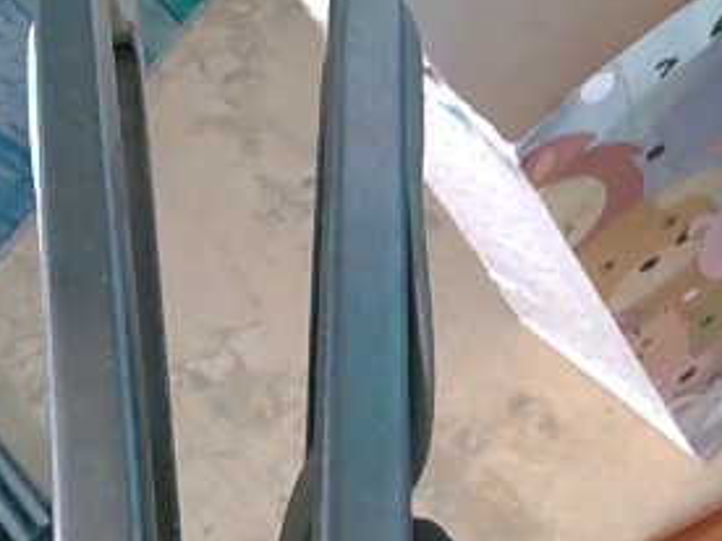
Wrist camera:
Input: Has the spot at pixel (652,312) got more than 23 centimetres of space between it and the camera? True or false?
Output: true
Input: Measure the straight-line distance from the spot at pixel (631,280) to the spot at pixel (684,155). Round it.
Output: approx. 5 centimetres
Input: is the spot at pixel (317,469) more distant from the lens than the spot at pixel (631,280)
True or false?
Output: false
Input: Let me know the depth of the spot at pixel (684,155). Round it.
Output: approx. 29 centimetres
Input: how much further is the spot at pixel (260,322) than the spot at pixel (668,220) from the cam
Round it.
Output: approx. 29 centimetres
